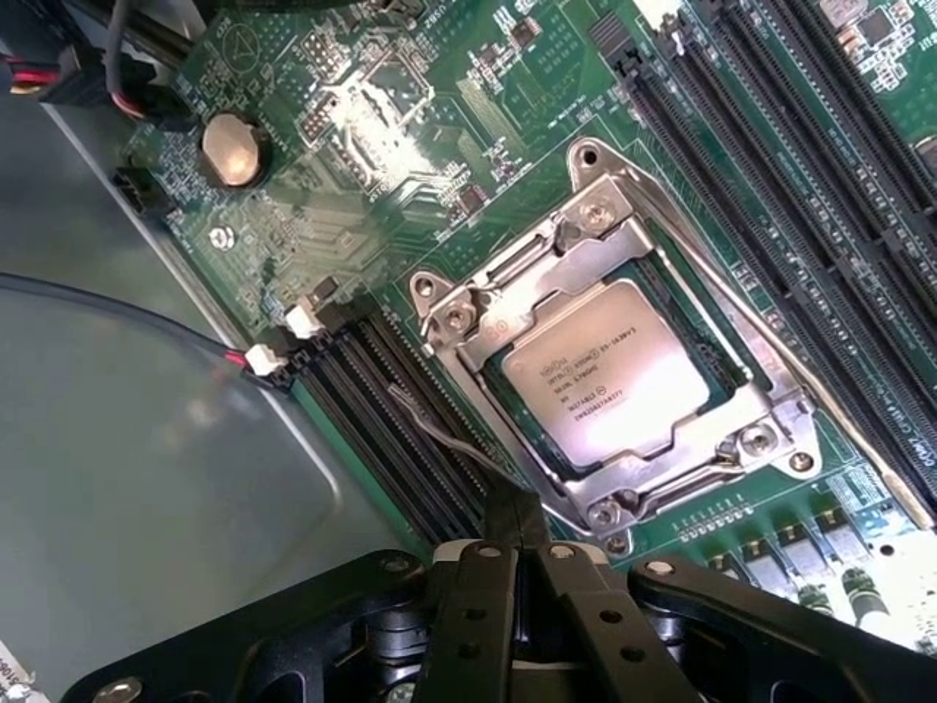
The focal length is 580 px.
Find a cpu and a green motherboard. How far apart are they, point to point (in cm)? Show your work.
Cpu: at (615, 374), depth ≈ 14.9 cm
Green motherboard: at (368, 220), depth ≈ 16.7 cm
Gap across the image ≈ 8.0 cm
Depth gap = 16.7 - 14.9 = 1.8 cm
Straight-line distance = √(gap across the image² + depth gap²) = √(8.0² + 1.8²) = 8.2 cm
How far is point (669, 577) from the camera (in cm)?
9.9
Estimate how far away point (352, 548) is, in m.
0.18
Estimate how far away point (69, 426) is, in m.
0.14
